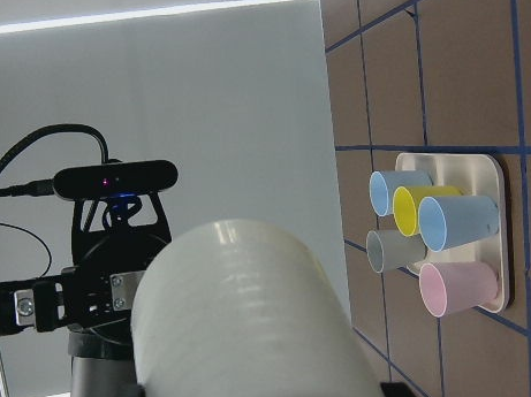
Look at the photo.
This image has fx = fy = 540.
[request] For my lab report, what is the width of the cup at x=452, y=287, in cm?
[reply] 6.6 centimetres
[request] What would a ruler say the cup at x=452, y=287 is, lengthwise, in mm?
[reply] 103 millimetres
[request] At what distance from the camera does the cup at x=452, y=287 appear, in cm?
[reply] 71.6 centimetres
